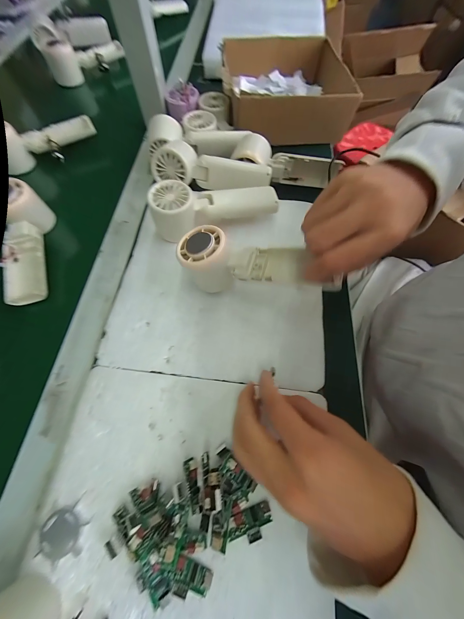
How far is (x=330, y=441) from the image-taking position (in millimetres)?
144

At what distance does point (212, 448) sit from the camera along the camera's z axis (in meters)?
0.209

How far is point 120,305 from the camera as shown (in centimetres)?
26.8

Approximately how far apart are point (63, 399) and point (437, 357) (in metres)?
0.390

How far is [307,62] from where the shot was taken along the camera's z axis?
0.447 meters

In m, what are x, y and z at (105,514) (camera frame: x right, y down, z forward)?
(-0.107, 0.174, 0.191)

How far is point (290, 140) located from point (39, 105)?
0.733m

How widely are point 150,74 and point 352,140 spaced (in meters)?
0.858

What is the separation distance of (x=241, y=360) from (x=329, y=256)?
142 millimetres

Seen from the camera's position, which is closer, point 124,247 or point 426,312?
point 426,312

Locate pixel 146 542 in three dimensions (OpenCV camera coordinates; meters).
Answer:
(-0.064, 0.175, 0.169)

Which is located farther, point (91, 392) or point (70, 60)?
point (70, 60)

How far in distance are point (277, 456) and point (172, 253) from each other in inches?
9.96

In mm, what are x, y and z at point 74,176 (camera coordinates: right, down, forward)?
(-295, -248, 421)

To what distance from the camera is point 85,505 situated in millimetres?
192

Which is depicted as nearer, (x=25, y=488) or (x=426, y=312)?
(x=25, y=488)

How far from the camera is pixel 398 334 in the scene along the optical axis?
278mm

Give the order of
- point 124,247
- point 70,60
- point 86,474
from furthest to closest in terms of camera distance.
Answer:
point 70,60
point 124,247
point 86,474

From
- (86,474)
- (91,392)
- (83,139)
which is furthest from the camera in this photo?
(83,139)

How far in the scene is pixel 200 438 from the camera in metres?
0.215

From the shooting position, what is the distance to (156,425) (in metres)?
0.219

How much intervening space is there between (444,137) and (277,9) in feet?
2.378

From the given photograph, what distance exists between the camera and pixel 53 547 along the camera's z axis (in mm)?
180
